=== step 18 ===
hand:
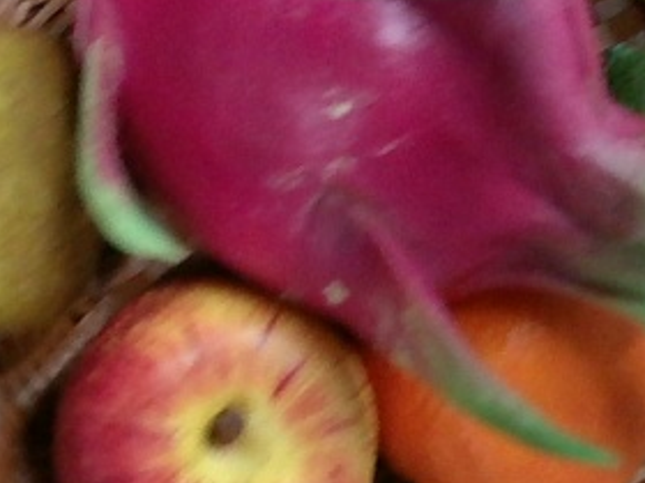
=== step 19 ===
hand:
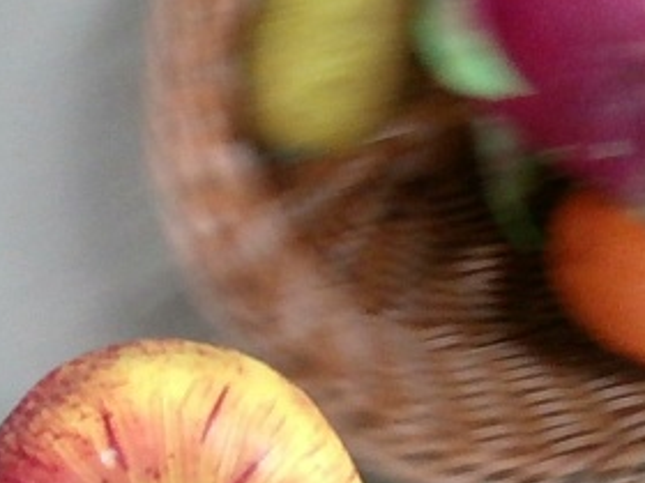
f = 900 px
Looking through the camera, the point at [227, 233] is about 24 centimeters away.
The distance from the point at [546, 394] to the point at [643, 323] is 4 centimeters.
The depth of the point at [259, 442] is 13 centimeters.
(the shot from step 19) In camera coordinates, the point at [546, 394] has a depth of 29 centimeters.
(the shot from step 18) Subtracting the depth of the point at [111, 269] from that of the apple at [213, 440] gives -4 centimeters.
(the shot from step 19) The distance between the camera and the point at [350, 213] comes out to 29 centimeters.
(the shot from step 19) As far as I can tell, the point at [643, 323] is 27 centimeters from the camera.
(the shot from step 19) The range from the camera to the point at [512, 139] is 28 centimeters.
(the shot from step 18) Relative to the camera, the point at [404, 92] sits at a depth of 15 centimeters.
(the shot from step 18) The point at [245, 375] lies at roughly 18 centimeters from the camera.
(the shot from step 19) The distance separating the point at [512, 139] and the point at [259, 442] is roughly 17 centimeters.
